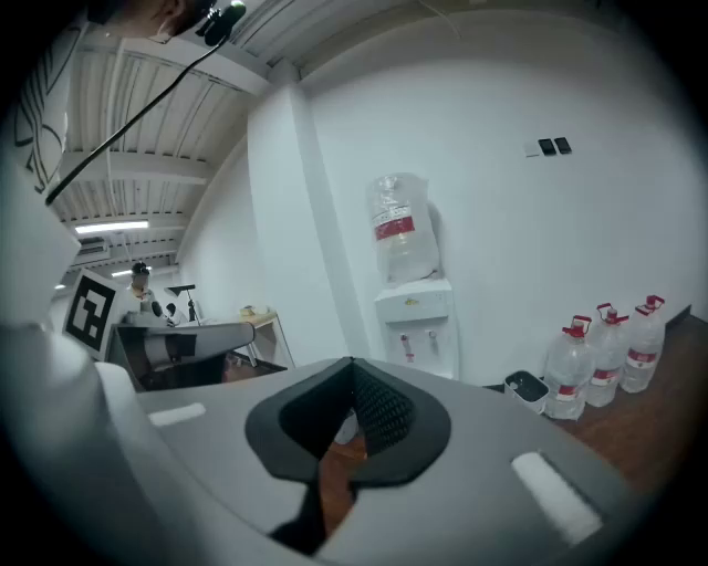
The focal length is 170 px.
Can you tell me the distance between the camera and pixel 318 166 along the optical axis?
918mm

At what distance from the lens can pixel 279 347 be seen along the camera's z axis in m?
1.63

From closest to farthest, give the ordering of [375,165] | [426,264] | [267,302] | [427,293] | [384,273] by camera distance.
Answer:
[427,293] < [426,264] < [384,273] < [375,165] < [267,302]

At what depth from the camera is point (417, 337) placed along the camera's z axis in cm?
62.9

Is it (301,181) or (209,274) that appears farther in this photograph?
(209,274)

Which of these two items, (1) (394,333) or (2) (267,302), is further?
(2) (267,302)

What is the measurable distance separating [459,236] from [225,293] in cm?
279.5

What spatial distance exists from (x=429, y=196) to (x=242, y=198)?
6.013 feet

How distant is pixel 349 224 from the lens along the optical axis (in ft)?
3.23

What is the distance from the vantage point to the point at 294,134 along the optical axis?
30.91 inches

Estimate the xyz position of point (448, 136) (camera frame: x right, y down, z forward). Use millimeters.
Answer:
(483, -735, 636)

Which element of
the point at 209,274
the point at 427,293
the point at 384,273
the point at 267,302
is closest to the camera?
the point at 427,293

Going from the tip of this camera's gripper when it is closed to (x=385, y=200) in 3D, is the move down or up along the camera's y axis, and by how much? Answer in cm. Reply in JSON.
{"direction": "up", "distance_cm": 36.2}

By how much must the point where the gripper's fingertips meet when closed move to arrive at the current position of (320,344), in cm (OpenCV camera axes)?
(-20.0, 34.1, 85.5)

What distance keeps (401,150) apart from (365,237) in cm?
52.7

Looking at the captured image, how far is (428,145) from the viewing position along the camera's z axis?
69.3cm

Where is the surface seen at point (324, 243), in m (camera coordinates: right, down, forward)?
(-0.157, -0.187, 0.862)

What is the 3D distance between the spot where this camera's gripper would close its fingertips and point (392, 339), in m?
0.62

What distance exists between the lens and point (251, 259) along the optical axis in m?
1.59

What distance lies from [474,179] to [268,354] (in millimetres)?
2423

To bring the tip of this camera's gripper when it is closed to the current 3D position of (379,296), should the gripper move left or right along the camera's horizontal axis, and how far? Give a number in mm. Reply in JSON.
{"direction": "right", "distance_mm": 110}

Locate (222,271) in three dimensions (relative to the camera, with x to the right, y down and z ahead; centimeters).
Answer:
(-186.1, -11.0, 200.9)

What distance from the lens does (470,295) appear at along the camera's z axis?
2.449ft

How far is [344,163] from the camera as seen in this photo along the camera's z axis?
91.4 centimetres

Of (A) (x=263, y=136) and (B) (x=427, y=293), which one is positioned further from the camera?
(A) (x=263, y=136)

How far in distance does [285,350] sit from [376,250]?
4.667 ft

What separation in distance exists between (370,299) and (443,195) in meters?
0.70
